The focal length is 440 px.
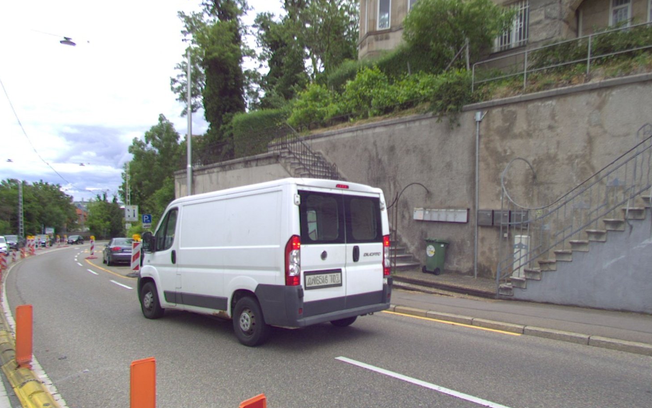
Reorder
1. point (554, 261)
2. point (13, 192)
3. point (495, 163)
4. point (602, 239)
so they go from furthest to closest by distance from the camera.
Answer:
1. point (13, 192)
2. point (495, 163)
3. point (554, 261)
4. point (602, 239)

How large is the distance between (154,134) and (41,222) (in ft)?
218

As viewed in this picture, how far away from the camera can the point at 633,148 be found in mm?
8366

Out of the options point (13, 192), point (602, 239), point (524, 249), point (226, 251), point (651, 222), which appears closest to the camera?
point (226, 251)

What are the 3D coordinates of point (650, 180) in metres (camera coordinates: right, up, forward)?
(6.11, 0.42, 8.16)

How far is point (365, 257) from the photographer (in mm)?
5094

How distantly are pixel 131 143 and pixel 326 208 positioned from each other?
26441 millimetres

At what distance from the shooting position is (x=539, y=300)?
8.21 meters

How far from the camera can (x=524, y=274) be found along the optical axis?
9.70 meters

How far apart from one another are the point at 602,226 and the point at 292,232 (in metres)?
5.55

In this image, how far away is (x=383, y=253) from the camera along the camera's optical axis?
5331 mm

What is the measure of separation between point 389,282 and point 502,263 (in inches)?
238

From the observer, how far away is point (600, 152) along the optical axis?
8768mm

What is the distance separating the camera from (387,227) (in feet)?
21.7

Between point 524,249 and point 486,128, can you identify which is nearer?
point 524,249

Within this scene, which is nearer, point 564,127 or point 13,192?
point 564,127

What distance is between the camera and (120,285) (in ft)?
42.4

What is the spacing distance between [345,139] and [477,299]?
774cm

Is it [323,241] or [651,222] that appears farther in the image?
[651,222]

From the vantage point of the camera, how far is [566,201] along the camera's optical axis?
9313 millimetres

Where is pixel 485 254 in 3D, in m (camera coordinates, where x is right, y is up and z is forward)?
(3.94, -1.20, 10.71)

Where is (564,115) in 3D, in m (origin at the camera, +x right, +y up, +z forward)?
(5.07, 1.83, 9.32)

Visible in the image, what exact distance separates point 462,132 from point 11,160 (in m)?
46.2
